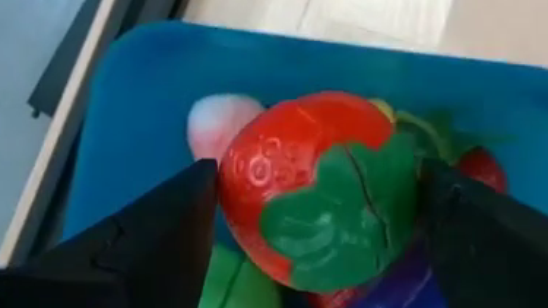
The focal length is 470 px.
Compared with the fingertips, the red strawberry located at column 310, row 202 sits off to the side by 0.4 cm to the left.
